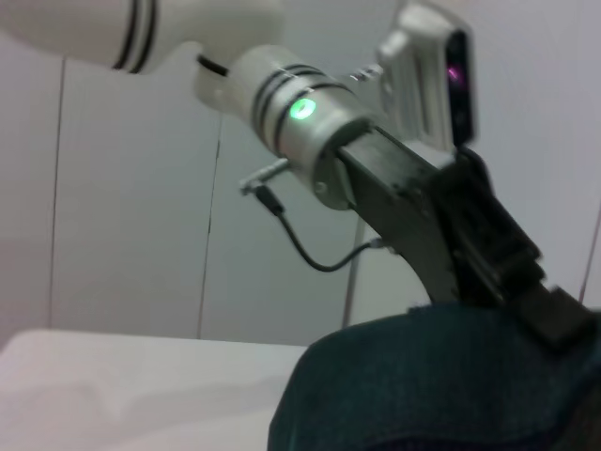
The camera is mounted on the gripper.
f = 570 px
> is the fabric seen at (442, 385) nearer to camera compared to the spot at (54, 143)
Yes
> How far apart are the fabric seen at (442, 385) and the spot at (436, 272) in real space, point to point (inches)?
Approximately 3 inches.
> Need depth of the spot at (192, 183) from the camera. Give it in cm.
It's roughly 116 centimetres from the lens.
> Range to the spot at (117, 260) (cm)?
Roughly 117 centimetres from the viewpoint.
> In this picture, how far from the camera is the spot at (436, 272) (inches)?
Close to 10 inches.
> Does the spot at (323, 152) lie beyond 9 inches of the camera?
Yes
